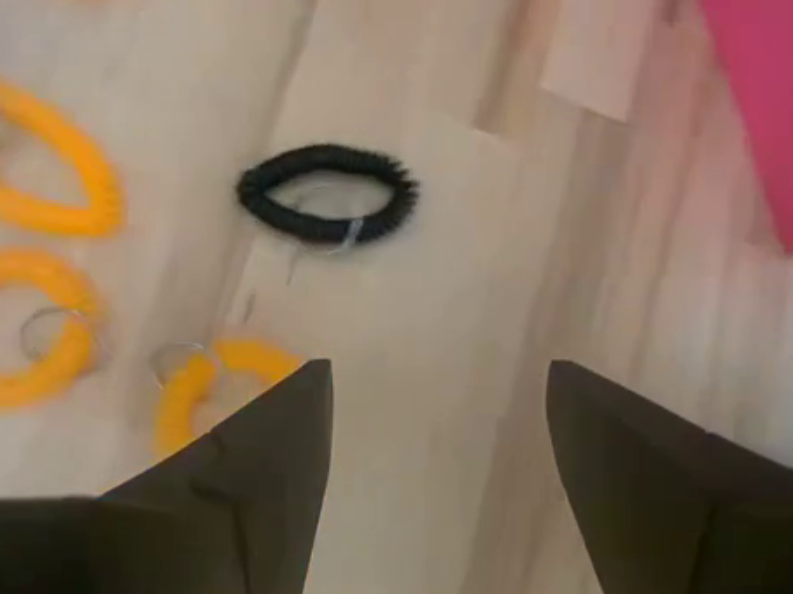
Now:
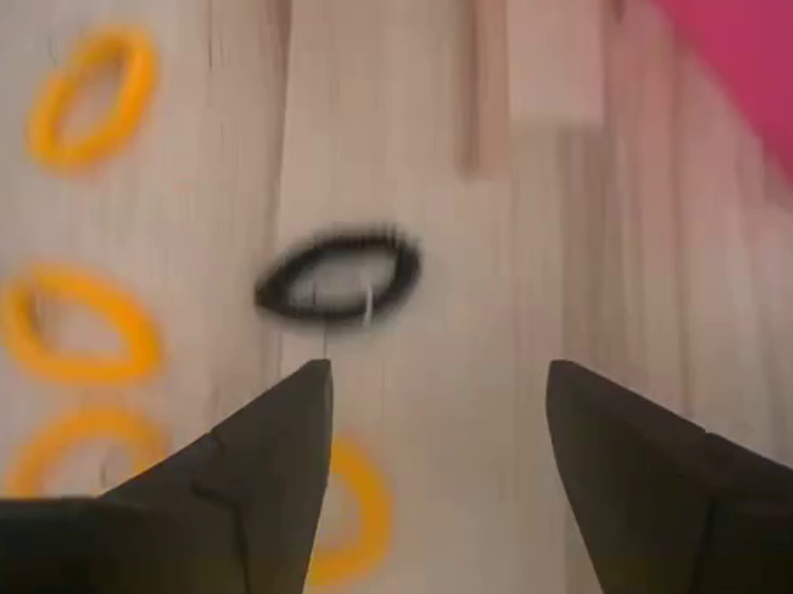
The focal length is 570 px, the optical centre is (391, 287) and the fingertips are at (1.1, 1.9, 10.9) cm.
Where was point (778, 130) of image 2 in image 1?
[781, 175]
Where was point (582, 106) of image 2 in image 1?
[609, 97]
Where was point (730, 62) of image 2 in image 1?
[760, 94]
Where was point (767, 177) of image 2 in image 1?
[758, 216]
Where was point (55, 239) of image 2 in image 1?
[28, 60]
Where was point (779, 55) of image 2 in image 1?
out of view
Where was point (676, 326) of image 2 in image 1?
[638, 328]
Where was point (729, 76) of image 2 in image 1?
[753, 108]
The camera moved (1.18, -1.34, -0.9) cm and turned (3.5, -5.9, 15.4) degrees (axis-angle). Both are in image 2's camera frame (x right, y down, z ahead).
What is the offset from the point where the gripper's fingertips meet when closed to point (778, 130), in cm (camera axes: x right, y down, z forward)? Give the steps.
In image 1: (781, 175)
Lens distortion: small
With the camera's turn undone = (781, 175) rotated by (-3.5, 5.9, -15.4) degrees = (822, 90)
Parallax in x = 822 - 778 = 44 px
Pixels from centre = 822 - 391 = 431 px
Depth = (focal length * move right - pixels from centre * move ahead) / parallax = (570 * 1.18 - 431 * (-0.9)) / 44 = (672.6 - (-387.9)) / 44 = 1060.5 / 44 = 24.1 cm
Right of the camera ≈ 16.5 cm
Down from the camera ≈ -6.7 cm
Offset = (right, down, depth) - fingertips = (16.5, -6.7, 24.1) - (1.1, 1.9, 10.9) = (15.4, -8.6, 13.2) cm
Between the fingers? no
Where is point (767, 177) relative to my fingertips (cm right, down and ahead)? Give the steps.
In image 1: (758, 216)
Lens distortion: small
With the camera's turn undone = (758, 216) rotated by (-3.5, 5.9, -15.4) degrees = (811, 138)
Parallax in x = 811 - 767 = 44 px
Pixels from centre = 811 - 391 = 420 px
Depth = (focal length * move right - pixels from centre * move ahead) / parallax = (570 * 1.18 - 420 * (-0.9)) / 44 = (672.6 - (-378)) / 44 = 1050.6 / 44 = 23.9 cm
Right of the camera = (x - centre x) * depth / focal length = (767 - 391) * 23.9 / 570 = 15.8 cm
Down from the camera = (y - centre y) * depth / focal length = (177 - 287) * 23.9 / 570 = -4.6 cm
Offset = (right, down, depth) - fingertips = (15.8, -4.6, 23.9) - (1.1, 1.9, 10.9) = (14.7, -6.5, 13.0) cm
Between the fingers? no
